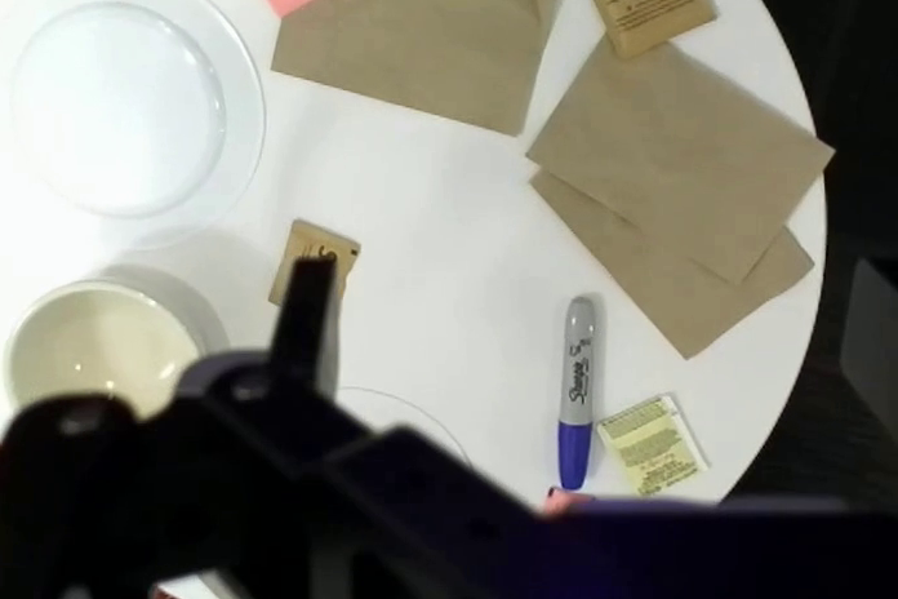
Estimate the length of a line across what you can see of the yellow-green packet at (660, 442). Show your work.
Physical span ≈ 5.4 cm
Edge pixels: (618, 463), (689, 429)
Span in the image = √((689 - 618)² + (463 - 429)²) = 79 px
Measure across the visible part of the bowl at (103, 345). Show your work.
Physical span ≈ 11.9 cm
Edge pixels: (10, 343), (199, 352)
Span in the image = √((199 - 10)² + (352 - 343)²) = 189 px
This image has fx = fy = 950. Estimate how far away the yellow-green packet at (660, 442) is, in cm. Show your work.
Depth = focal length · physical span / span in the image = 950 · 5.4 / 79 = 64.9 cm
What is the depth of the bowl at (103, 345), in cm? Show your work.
Depth = focal length · physical span / span in the image = 950 · 11.9 / 189 = 59.8 cm
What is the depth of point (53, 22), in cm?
59.5
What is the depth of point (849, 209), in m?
1.420
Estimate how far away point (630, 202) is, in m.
0.622
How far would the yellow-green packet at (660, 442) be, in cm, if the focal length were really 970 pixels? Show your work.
Depth = focal length · physical span / span in the image = 970 · 5.4 / 79 = 66.3 cm
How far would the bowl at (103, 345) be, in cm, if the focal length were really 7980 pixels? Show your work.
Depth = focal length · physical span / span in the image = 7980 · 11.9 / 189 = 502.4 cm
